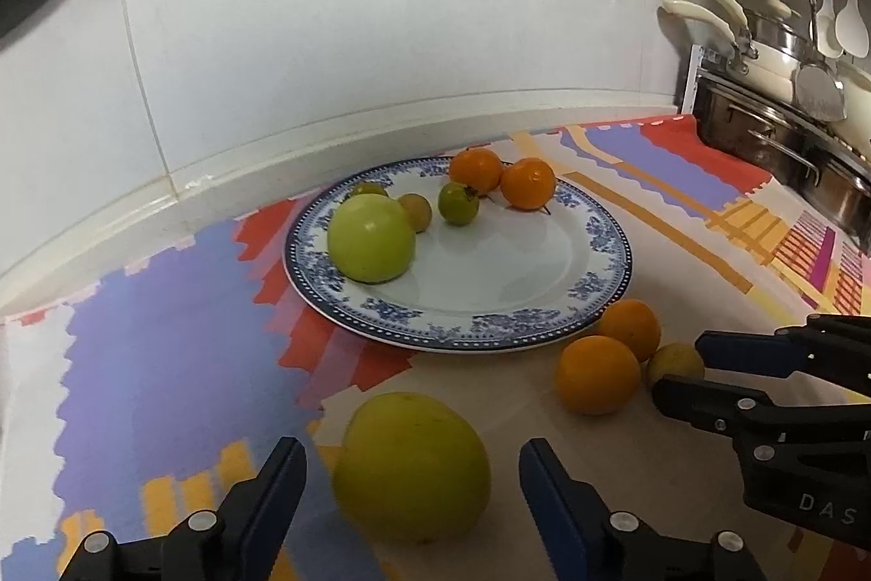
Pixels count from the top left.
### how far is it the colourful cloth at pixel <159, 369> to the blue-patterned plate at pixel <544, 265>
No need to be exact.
23 cm

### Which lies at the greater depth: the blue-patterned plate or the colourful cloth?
The blue-patterned plate

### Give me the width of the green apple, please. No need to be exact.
5 cm

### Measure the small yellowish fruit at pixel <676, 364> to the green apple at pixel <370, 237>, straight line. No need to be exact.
16 cm

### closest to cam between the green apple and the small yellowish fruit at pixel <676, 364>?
The small yellowish fruit

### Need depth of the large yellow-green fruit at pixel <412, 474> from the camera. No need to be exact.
10 cm

